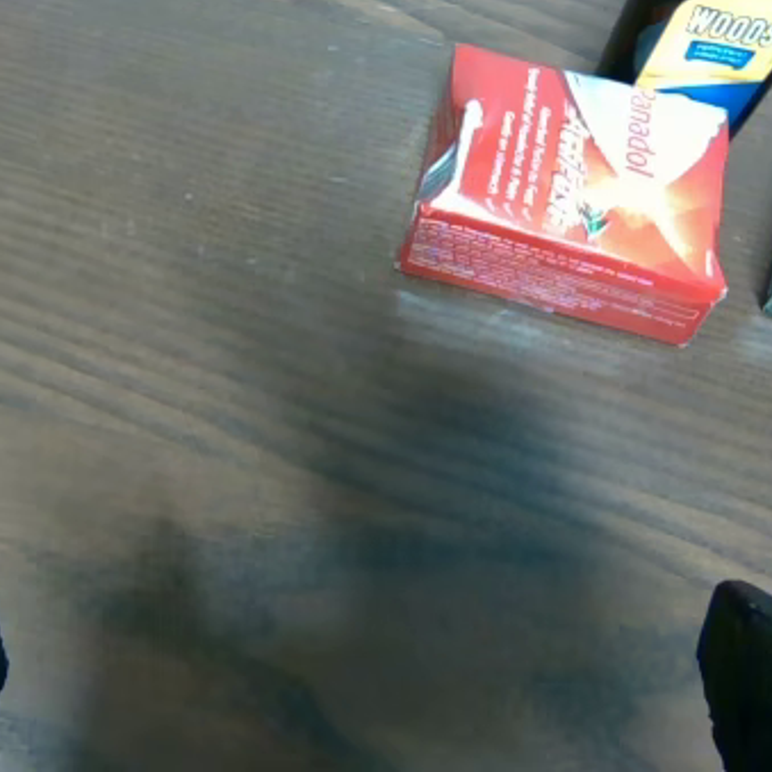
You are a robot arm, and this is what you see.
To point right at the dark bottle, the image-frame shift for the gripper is up.
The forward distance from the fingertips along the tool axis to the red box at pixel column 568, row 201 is 12.8 centimetres.
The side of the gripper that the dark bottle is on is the right.
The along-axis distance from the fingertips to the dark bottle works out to 15.4 centimetres.
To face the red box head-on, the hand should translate 6.4 centimetres to the right and 2.4 centimetres up.
